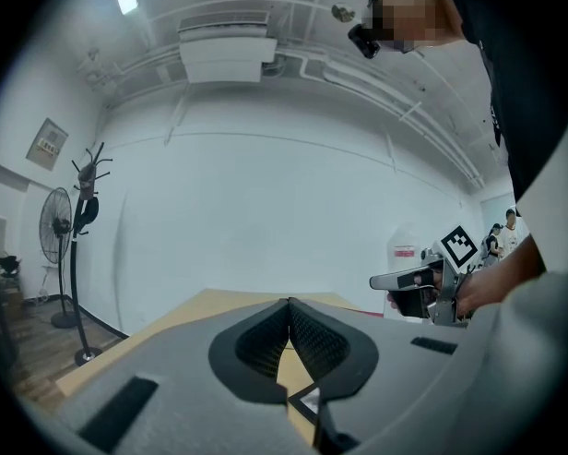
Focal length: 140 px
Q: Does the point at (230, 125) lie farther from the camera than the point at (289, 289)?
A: Yes
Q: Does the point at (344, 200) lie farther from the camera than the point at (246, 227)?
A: Yes
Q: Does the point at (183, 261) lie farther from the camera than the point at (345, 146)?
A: No
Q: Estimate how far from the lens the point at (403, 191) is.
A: ~1.355m
